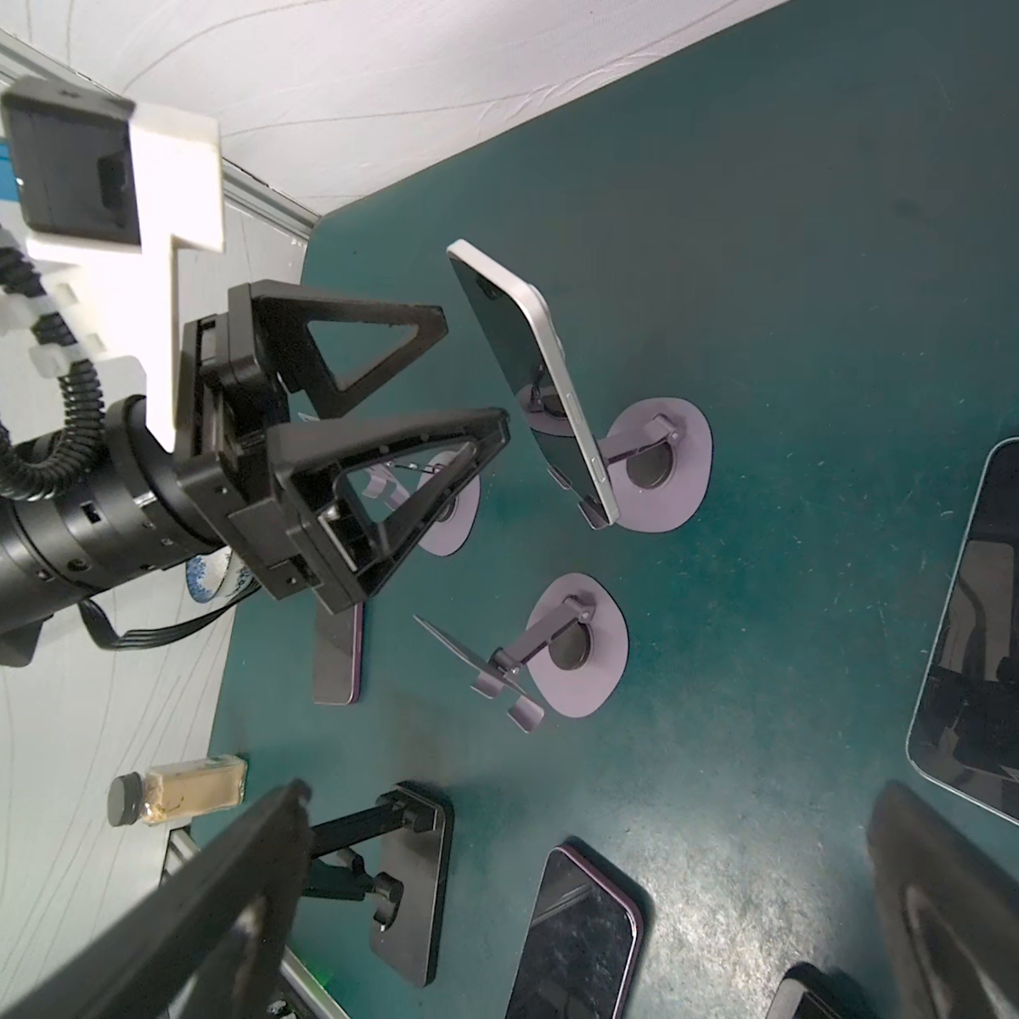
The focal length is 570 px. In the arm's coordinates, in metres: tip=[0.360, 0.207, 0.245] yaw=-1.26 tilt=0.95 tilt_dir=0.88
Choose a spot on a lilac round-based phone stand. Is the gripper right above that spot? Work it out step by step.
Lilac round-based phone stand: at (578, 688)
Where the gripper would land: (875, 730)
Offset right in the picture ≈ -0.177 m
Offset up in the picture ≈ 0.015 m
Picture right, in the arm's axes = (cos(yaw), sin(yaw)) = (cos(-1.26), sin(-1.26)) = (0.306, -0.952)
Picture up, in the arm's axes = (-sin(yaw), cos(yaw)) = (0.952, 0.306)
Move = offset right · picture right + offset up · picture up = -0.177 · (0.306, -0.952) + 0.015 · (0.952, 0.306) = (-0.040, 0.173) m
New position = tip + move = (0.360, 0.207) + (-0.040, 0.173) = (0.320, 0.380) m
Length of the move = √((-0.040)² + 0.173²) = 0.178 m
Lined up (within 0.02 m)? 0.178 ≥ 0.02, so no
